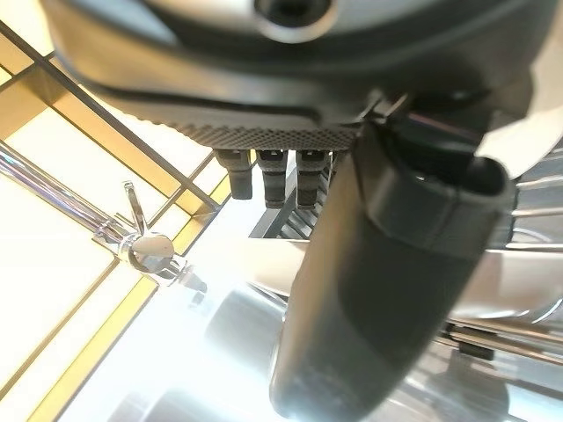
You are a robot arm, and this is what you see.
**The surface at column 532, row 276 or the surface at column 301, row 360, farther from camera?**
The surface at column 532, row 276

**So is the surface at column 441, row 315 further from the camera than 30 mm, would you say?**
Yes

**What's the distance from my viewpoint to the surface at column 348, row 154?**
Approximately 62 mm

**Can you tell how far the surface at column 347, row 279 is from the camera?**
Approximately 61 mm

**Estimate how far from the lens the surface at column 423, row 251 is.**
Approximately 54 mm

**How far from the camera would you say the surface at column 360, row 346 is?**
Approximately 67 mm

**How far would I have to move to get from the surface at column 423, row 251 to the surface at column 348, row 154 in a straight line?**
Approximately 26 mm

